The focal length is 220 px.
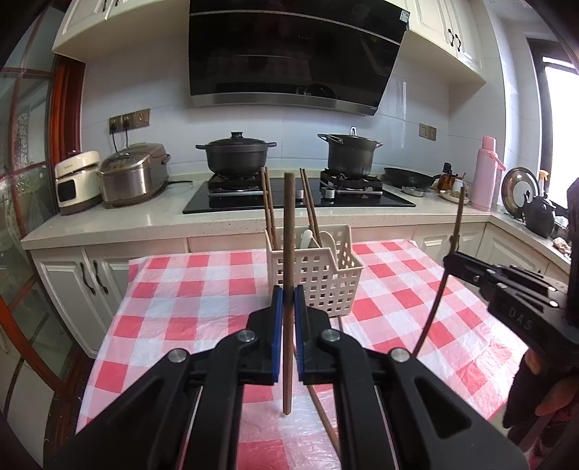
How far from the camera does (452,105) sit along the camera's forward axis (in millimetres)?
1052

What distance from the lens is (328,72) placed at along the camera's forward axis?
0.770 metres

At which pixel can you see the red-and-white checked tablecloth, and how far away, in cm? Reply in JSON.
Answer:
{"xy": [188, 300], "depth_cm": 40.2}

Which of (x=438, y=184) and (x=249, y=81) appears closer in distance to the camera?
(x=249, y=81)

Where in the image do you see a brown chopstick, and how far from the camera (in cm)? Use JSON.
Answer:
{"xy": [288, 231], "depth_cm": 11.7}

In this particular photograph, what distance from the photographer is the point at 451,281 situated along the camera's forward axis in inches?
18.11

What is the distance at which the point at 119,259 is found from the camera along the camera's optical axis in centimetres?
53.0

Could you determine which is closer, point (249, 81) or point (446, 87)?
point (249, 81)

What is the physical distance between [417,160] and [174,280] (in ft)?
4.882

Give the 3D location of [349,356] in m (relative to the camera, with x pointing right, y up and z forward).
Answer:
(0.021, -0.040, 0.066)

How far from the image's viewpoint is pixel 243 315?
377mm

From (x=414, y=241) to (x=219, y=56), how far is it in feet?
3.446

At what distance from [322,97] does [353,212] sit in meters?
0.635

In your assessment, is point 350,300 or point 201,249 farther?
point 201,249

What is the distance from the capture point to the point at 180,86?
80.4 centimetres

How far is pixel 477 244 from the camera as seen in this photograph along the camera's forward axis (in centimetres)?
88.0

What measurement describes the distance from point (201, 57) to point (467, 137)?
161.0 cm

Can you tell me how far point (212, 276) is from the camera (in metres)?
0.482

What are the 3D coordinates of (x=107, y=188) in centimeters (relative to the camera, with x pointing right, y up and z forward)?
(-65.5, 17.8, 59.6)

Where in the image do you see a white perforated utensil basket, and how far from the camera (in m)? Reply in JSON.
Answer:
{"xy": [318, 275], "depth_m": 0.324}
